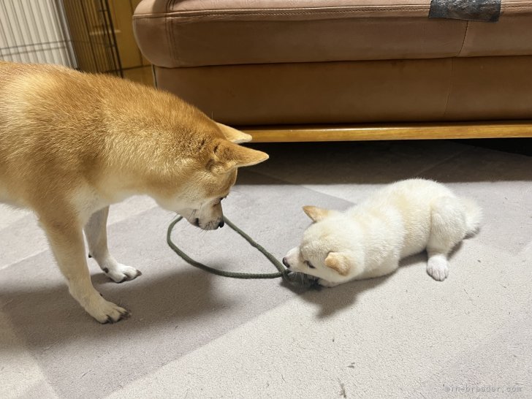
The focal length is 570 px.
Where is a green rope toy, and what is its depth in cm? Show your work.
Pixel: (242, 275)
Opposite edges: (166, 238), (314, 280)
Apparent span = sqrt((314 - 166)^2 + (280 - 238)^2) = 154 px
Physical span: about 26.8 cm
Distance from the camera = focal length * physical span / apparent span = 570 * 26.8 / 154 = 99.2 cm
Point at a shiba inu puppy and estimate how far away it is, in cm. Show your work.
Pixel: (385, 233)
Opposite edges: (283, 261), (479, 208)
Apparent span = sqrt((479 - 283)^2 + (261 - 208)^2) = 203 px
Physical span: about 35.1 cm
Distance from the camera = focal length * physical span / apparent span = 570 * 35.1 / 203 = 98.6 cm
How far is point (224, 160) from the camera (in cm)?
85.7
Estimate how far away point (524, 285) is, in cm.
94.5
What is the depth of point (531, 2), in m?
1.11
